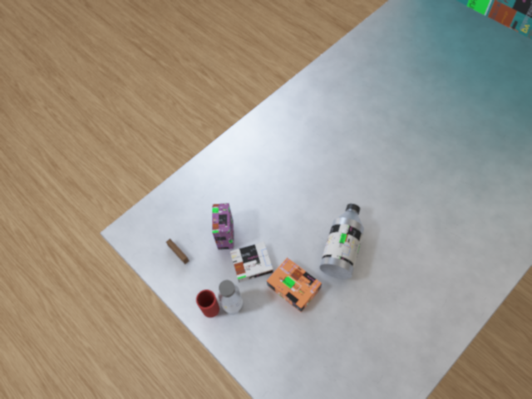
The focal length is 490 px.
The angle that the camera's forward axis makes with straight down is 30 deg.
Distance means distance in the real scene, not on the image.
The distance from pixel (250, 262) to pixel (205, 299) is 11.9 cm.
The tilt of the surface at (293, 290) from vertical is 90 deg.
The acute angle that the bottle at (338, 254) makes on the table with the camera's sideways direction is 71 deg.
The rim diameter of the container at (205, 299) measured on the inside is 3.3 cm.
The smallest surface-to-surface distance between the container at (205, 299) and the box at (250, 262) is 5.9 cm.
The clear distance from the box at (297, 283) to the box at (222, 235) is 10.9 cm.
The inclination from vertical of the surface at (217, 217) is 90 deg.
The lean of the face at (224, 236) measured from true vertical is 0 deg.
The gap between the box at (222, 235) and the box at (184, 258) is 6.5 cm.
